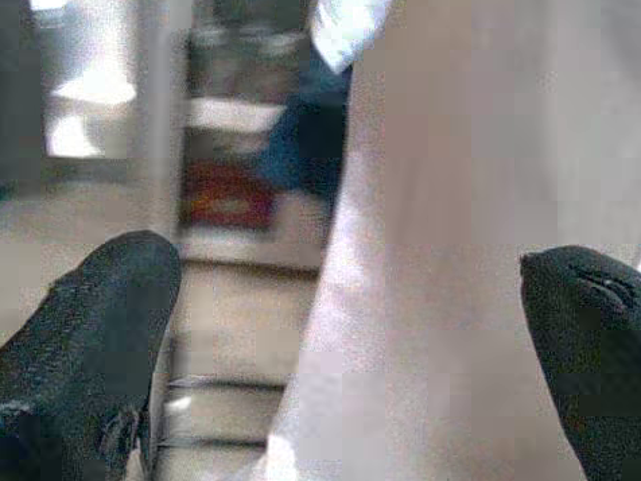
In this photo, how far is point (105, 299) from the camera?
7.2 centimetres

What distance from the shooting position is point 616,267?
84 millimetres

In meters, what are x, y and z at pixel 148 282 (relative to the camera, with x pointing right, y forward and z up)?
(-0.024, 0.076, -0.006)

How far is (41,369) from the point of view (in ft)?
0.214

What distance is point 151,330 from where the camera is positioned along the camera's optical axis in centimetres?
7.3

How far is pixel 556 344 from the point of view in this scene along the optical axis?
0.089m

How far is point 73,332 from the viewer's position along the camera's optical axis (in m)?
0.069

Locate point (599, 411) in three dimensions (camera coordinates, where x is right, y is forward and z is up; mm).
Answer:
(39, 80, -24)

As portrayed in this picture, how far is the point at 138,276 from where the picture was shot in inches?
2.99

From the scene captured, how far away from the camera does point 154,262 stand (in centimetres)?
8.1

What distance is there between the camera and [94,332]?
6.9 cm
